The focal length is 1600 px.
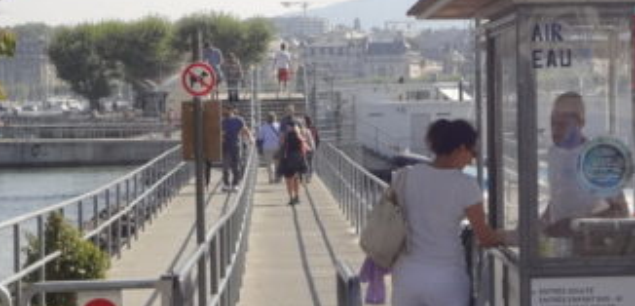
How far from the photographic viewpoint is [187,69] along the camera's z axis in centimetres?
1764

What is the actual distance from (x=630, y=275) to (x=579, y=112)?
797mm

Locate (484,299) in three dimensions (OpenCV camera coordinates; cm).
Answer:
(89, 78, 851)

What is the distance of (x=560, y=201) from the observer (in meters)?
7.37

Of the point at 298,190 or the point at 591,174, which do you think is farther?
the point at 298,190

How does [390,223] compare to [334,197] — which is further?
[334,197]

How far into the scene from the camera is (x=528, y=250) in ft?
23.6

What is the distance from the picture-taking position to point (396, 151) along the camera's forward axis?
2879 inches

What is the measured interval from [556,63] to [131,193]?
949 inches

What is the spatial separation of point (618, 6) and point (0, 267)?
23673mm

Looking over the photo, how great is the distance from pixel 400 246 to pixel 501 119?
3.51 feet

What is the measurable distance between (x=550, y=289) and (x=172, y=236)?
60.7 feet

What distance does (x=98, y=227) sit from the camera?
65.2 feet

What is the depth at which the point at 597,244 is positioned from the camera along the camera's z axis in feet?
23.9

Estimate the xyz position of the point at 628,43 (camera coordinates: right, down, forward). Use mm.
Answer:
(1437, -505, 7312)

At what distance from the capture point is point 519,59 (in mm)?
7128

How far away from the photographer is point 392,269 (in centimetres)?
782

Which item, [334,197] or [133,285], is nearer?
[133,285]

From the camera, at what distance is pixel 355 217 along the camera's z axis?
2600 centimetres

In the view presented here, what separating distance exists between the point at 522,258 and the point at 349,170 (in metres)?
21.5

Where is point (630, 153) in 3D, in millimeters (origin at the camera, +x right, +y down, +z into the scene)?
(1447, 1, 7325)
